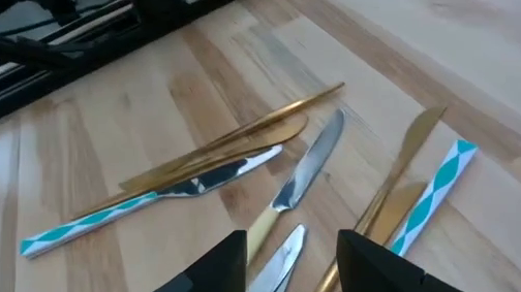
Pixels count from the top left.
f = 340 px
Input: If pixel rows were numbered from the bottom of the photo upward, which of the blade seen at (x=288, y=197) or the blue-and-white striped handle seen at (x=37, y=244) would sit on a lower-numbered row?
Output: the blue-and-white striped handle
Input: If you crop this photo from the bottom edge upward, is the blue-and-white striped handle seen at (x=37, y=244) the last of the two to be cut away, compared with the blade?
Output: no
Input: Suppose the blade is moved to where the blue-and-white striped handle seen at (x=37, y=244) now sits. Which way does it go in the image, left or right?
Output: left
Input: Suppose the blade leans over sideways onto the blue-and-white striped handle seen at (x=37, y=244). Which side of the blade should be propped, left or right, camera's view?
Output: left
